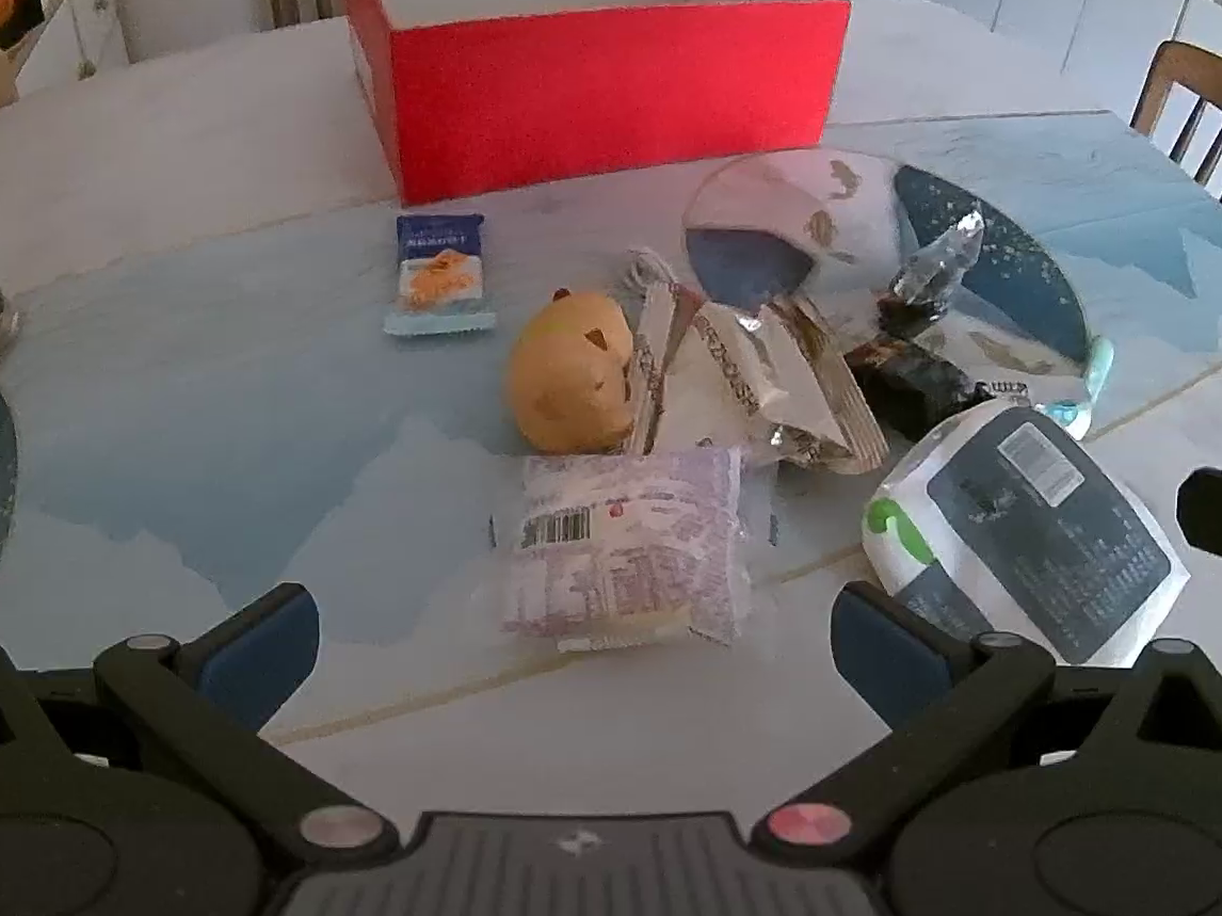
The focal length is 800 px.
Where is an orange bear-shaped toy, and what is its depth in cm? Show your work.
Pixel: (572, 370)
Edge pixels: (504, 373), (629, 371)
Size in pixels = √((629 - 504)² + (373 - 371)²) = 125 px
Real size ≈ 4.7 cm
Distance from the camera = focal length × real size / size in pixels = 800 × 4.7 / 125 = 30.1 cm
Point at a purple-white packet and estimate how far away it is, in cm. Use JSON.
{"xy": [624, 548], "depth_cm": 24.6}
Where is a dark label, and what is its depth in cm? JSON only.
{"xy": [1026, 532], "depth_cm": 25.1}
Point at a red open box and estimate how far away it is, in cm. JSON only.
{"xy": [608, 86], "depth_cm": 41.3}
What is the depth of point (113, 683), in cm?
7.8
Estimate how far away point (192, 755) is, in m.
0.067
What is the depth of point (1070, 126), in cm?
58.1
